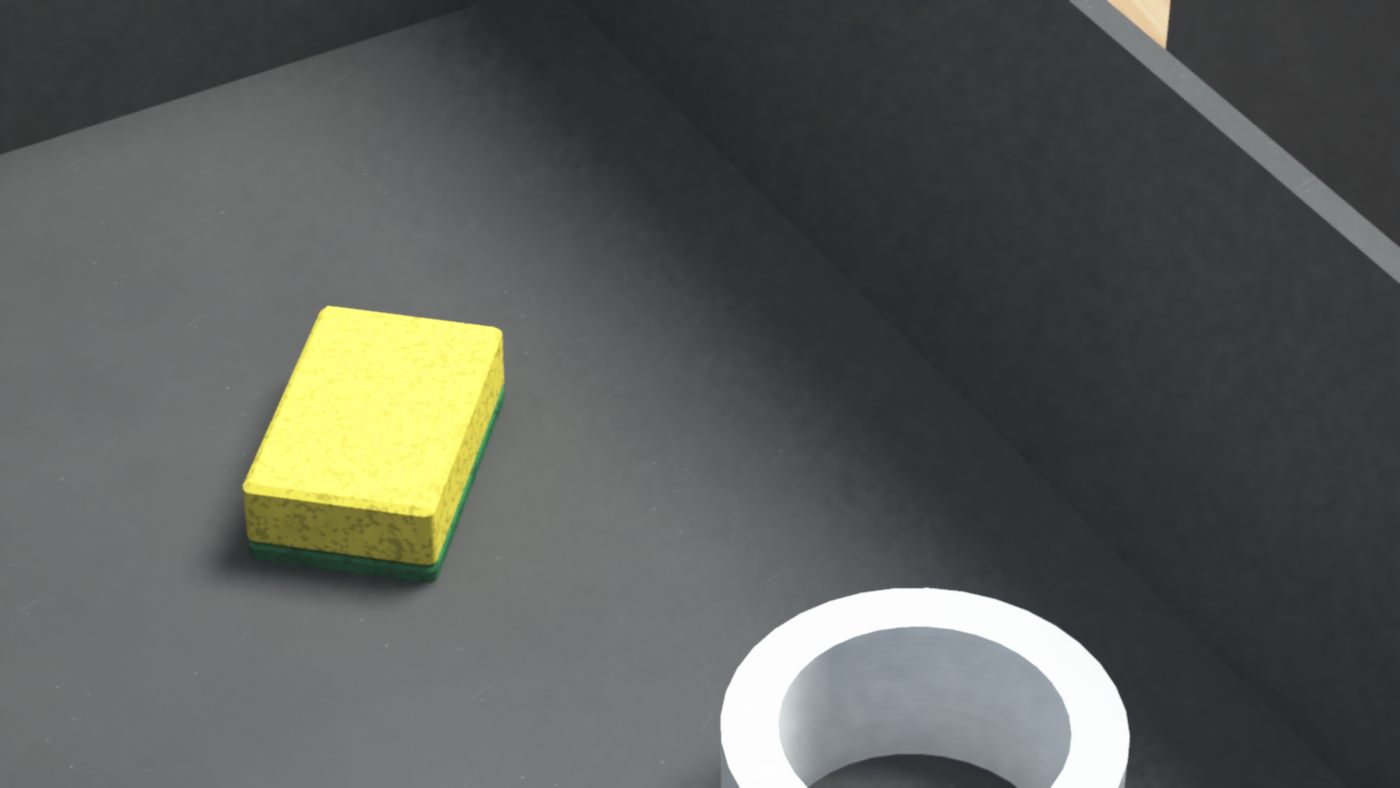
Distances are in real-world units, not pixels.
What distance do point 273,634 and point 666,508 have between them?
4.87 inches

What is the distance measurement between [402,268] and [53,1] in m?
0.146

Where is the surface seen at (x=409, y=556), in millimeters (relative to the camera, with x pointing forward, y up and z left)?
(1085, -47, 83)

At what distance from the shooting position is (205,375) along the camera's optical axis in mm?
1164

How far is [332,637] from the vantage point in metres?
1.074

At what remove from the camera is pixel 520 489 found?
112.3 centimetres

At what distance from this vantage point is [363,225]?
48.12 inches

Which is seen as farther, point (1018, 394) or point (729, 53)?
point (729, 53)

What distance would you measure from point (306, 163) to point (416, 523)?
211 millimetres

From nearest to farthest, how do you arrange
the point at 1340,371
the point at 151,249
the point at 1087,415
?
1. the point at 1340,371
2. the point at 1087,415
3. the point at 151,249

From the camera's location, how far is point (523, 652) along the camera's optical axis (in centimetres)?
107.0

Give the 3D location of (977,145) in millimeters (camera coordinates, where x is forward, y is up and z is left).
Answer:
(1096, 72, -80)

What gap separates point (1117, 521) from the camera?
1.096 m

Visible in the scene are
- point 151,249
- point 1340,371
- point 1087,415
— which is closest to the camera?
point 1340,371

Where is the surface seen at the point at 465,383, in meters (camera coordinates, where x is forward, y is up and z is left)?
(1.116, 0.003, 0.069)

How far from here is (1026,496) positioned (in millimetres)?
1121

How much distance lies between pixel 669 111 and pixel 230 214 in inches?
6.02

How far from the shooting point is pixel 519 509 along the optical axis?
1116 mm

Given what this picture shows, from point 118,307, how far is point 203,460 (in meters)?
0.081

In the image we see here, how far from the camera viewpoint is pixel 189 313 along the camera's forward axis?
1.187 m

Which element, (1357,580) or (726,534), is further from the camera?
(726,534)

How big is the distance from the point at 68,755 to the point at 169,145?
0.283 m

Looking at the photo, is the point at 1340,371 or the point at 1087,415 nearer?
the point at 1340,371
